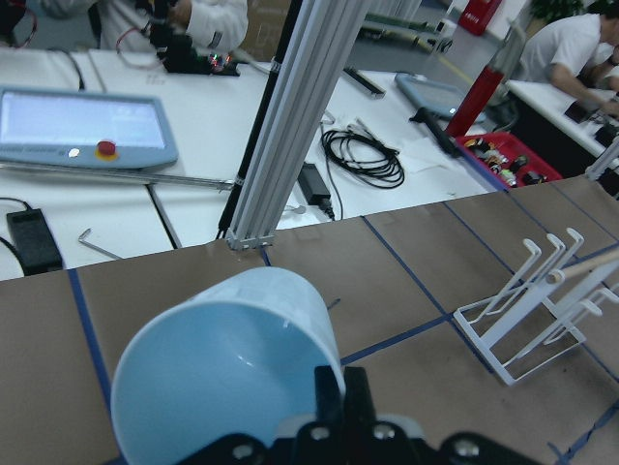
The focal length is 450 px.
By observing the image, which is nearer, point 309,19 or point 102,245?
point 309,19

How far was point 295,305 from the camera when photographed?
0.162 m

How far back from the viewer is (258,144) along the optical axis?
1.785 feet

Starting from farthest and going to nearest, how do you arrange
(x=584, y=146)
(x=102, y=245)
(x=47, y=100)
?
(x=584, y=146), (x=47, y=100), (x=102, y=245)

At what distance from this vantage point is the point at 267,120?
20.55 inches

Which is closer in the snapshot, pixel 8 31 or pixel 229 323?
pixel 229 323

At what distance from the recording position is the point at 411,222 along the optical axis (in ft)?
2.851

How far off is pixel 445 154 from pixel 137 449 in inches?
50.23

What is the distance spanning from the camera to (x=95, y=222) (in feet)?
2.284

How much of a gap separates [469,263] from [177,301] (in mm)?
543

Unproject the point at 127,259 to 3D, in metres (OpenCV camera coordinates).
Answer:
(-0.238, 0.032, 0.577)

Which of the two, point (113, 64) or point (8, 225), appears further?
point (113, 64)

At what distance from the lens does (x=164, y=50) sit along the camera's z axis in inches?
42.90

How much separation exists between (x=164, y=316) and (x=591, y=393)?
2.526 ft

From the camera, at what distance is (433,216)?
0.912 metres

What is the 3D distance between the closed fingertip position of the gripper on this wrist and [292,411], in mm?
41

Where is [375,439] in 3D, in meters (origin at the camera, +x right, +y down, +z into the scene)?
(0.016, 0.050, 0.111)

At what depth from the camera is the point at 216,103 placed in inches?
42.29

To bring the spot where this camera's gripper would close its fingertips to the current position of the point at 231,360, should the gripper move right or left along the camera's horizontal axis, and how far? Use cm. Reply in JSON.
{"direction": "left", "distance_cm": 5.0}

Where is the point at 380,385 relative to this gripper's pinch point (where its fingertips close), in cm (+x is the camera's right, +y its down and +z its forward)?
(7.6, 13.7, 41.9)

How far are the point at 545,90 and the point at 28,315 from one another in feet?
7.843

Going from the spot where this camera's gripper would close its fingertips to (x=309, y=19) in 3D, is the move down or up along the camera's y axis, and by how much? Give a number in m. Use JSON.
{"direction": "up", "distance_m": 0.267}

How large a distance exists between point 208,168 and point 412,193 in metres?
0.497

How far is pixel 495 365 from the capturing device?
2.186 feet

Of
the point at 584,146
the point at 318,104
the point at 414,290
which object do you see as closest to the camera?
the point at 318,104

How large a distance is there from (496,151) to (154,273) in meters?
1.135

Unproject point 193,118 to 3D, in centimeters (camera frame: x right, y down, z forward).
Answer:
(-26.2, -25.6, 99.6)
